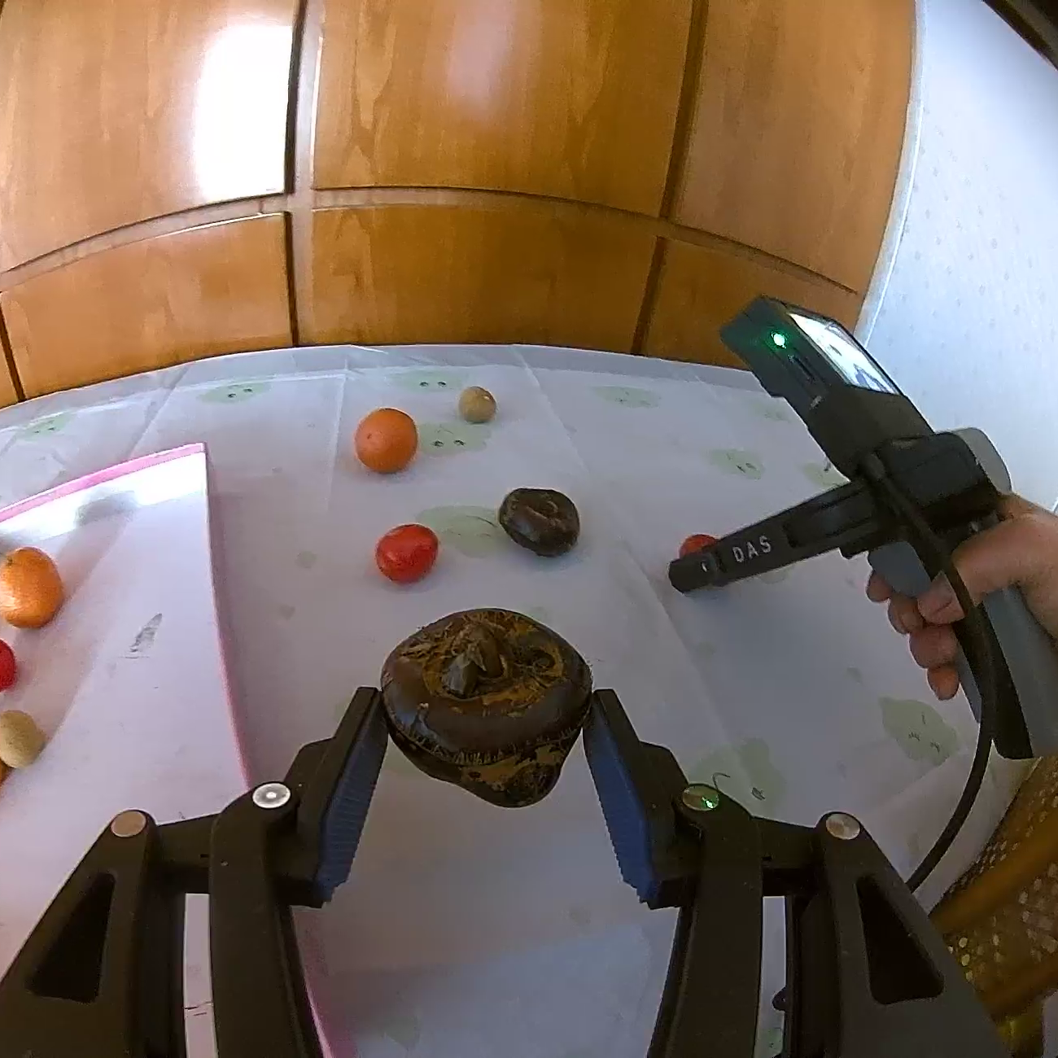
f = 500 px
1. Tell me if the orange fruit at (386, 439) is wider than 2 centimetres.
yes
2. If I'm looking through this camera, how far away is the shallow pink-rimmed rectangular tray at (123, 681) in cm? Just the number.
16.8
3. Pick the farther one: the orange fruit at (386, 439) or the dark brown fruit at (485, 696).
orange fruit
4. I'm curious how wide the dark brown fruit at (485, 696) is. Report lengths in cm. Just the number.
4.5
